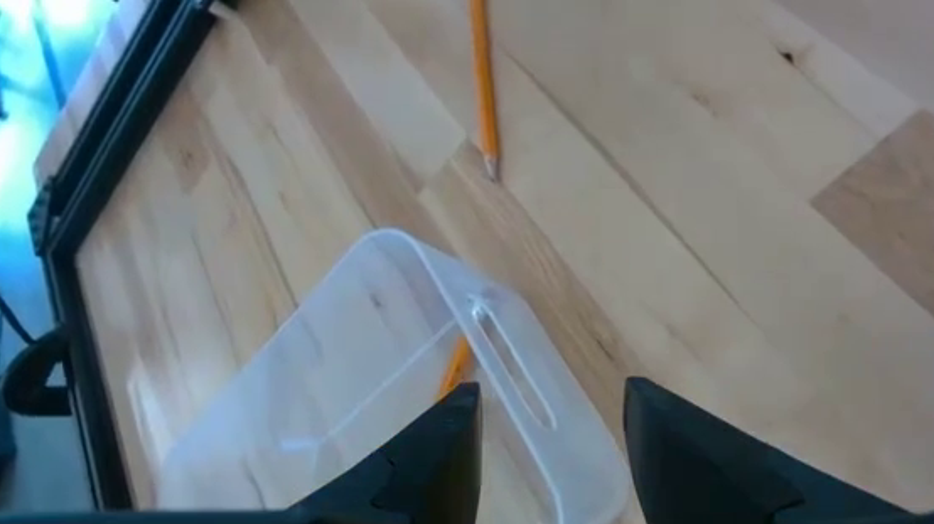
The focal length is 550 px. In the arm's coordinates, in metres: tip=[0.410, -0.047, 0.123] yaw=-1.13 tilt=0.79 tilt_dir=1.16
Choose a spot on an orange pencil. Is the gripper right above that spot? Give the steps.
Orange pencil: at (481, 31)
Where the gripper would land: (708, 417)
Gap right in the picture ≈ -0.099 m
Gap up in the picture ≈ 0.208 m
Picture right, in the arm's axes = (cos(yaw), sin(yaw)) = (cos(-1.13), sin(-1.13)) = (0.427, -0.904)
Picture up, in the arm's axes = (-sin(yaw), cos(yaw)) = (0.904, 0.427)
Move = gap right * picture right + gap up * picture up = -0.099 * (0.427, -0.904) + 0.208 * (0.904, 0.427) = (0.146, 0.178) m
Goal = tip + move = (0.410, -0.047) + (0.146, 0.178) = (0.556, 0.131) m
Distance to move = sqrt(0.146^2 + 0.178^2) = 0.230 m
Lined up (within 0.02 m)? 0.230 >= 0.02, so no
